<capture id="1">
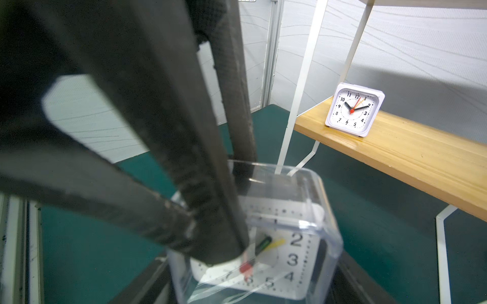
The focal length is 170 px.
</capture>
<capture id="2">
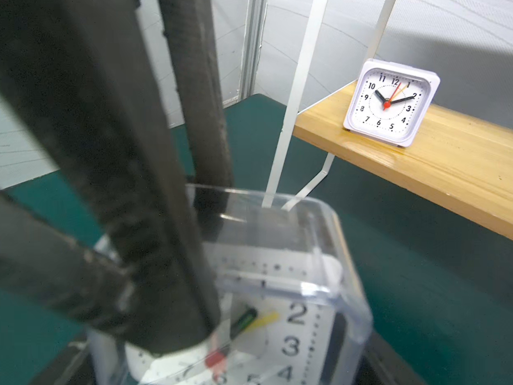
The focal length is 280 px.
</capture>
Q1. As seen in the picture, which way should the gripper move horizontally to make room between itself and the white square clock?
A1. Left

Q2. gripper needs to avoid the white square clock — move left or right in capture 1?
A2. Left

